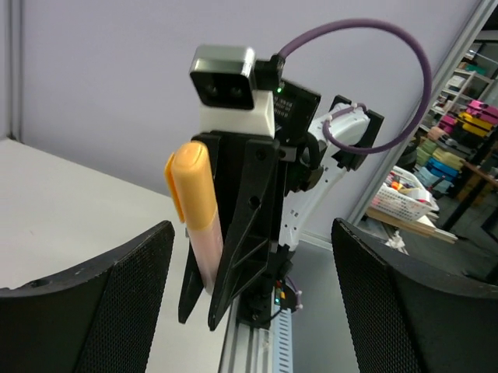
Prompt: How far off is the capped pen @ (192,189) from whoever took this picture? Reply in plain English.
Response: 14 cm or so.

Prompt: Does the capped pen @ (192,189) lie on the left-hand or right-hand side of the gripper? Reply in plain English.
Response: For the capped pen @ (192,189), it's left.

